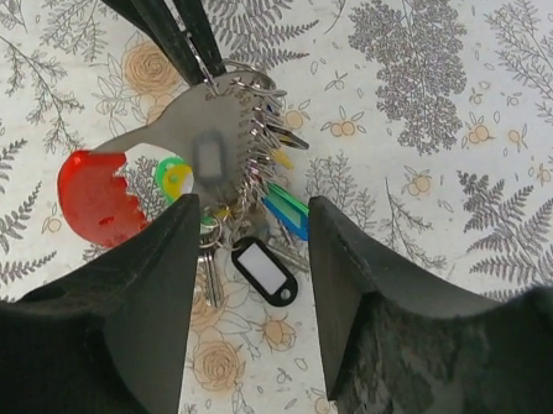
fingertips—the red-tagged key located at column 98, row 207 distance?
I estimate 6.8 cm.
